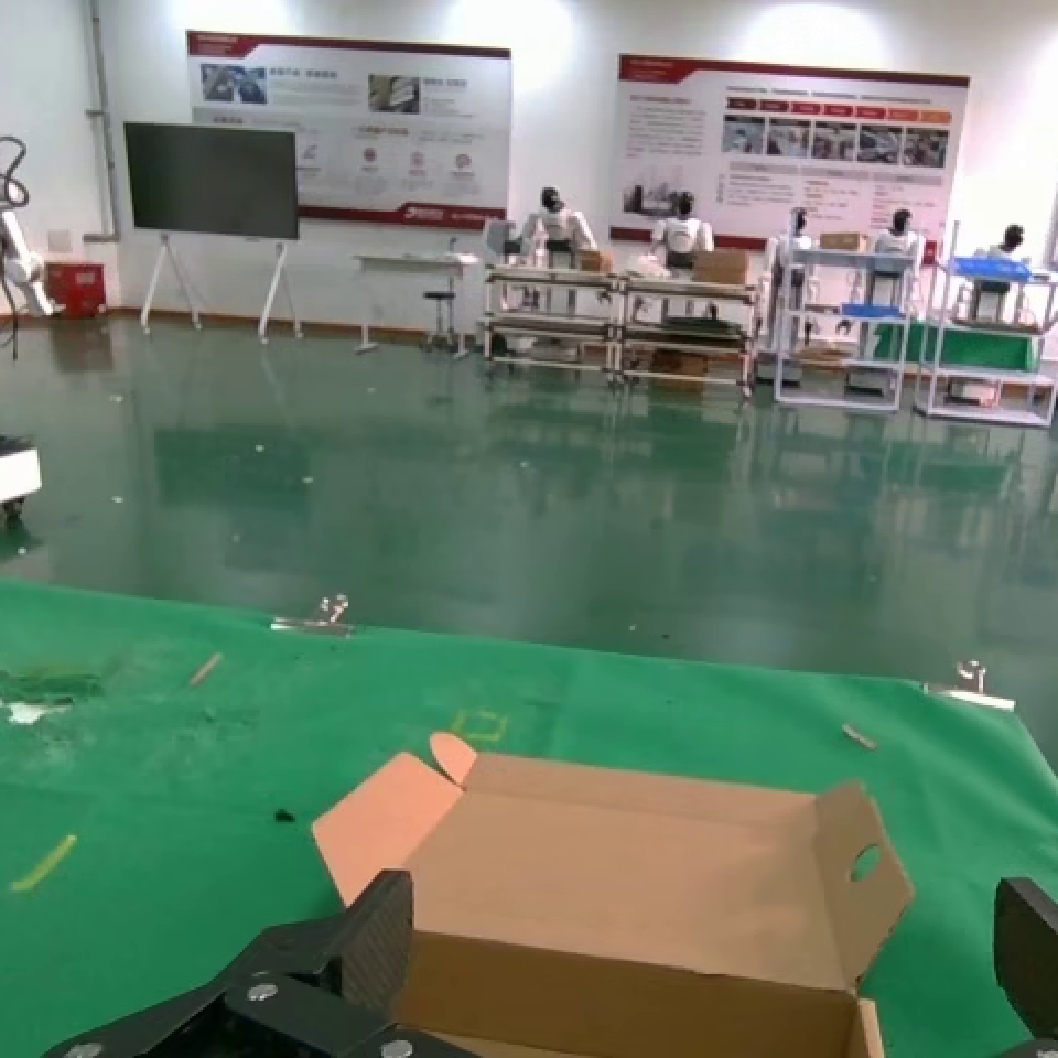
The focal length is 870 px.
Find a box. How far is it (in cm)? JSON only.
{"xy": [607, 913], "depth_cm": 43.4}
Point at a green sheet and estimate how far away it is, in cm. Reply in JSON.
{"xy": [166, 772], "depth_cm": 57.5}
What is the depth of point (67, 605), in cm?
78.8
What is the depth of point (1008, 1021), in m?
0.43
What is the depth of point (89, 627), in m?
0.75
